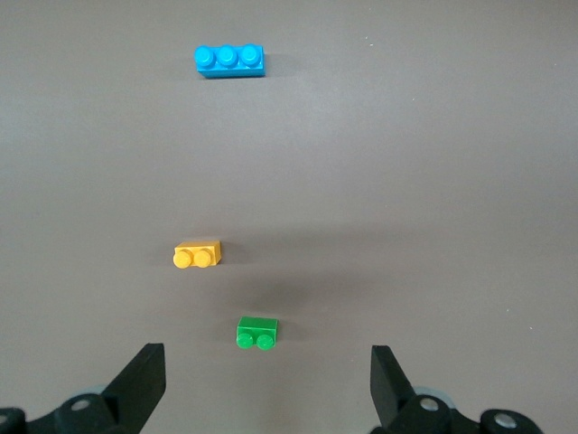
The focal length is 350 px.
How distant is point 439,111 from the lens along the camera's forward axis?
53.1cm

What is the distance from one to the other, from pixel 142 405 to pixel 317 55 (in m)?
0.512

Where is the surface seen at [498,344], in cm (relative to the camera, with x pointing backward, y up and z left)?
(-59.5, -21.1, -35.5)

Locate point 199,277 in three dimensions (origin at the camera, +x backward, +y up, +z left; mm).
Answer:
(-585, -94, 155)

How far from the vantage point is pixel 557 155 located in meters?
0.538

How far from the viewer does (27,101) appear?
539 millimetres

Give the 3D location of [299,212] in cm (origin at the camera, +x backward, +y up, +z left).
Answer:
(-56.2, 1.4, -1.2)

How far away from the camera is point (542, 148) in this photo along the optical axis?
537 millimetres

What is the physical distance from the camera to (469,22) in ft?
1.666

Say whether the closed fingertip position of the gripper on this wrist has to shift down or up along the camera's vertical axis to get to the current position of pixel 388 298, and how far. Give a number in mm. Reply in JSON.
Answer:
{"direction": "down", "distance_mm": 68}

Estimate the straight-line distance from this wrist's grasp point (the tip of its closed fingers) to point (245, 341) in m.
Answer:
0.417

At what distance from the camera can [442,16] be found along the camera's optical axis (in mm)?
507

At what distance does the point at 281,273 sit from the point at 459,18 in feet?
1.541

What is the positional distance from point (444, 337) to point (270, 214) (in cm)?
36.4

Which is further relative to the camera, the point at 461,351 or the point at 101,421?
the point at 461,351

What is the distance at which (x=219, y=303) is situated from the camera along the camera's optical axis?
59.2 centimetres

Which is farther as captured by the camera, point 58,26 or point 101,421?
point 58,26

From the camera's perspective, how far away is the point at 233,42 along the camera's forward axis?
52.0cm

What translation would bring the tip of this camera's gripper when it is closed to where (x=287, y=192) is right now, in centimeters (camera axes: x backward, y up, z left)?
(-39.3, 10.8, -0.4)

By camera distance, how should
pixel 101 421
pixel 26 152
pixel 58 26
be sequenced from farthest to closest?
1. pixel 26 152
2. pixel 58 26
3. pixel 101 421

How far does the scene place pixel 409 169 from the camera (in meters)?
0.547

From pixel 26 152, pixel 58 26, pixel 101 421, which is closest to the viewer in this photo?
pixel 101 421

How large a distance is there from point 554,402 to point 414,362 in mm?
263

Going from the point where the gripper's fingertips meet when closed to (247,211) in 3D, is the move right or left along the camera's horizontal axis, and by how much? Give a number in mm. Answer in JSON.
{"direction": "left", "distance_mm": 62}

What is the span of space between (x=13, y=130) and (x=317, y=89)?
48.1 centimetres

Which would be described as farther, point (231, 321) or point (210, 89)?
point (231, 321)

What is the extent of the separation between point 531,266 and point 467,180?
183mm
